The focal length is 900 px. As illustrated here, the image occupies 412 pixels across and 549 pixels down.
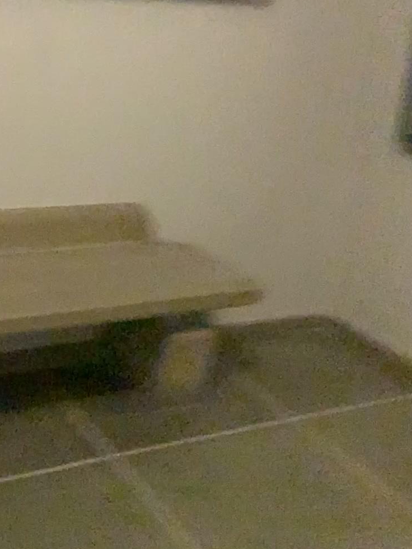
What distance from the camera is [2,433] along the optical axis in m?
2.76

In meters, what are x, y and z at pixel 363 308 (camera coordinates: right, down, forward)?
(0.63, 0.13, 3.67)

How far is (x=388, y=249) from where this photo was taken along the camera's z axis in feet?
11.5

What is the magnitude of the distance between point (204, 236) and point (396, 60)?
0.98 meters

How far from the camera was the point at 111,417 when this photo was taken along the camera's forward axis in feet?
9.67

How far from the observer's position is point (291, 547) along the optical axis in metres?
2.43

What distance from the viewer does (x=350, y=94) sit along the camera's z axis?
11.8 feet

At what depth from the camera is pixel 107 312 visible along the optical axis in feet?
8.84

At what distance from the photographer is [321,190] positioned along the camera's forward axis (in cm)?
373

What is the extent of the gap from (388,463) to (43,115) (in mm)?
1578

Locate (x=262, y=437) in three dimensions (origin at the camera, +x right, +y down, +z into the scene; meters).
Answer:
(0.18, 0.53, 2.96)

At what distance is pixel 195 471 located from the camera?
2.71 metres

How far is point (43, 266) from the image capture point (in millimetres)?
2879

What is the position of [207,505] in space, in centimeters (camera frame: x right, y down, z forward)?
(0, 64, 256)
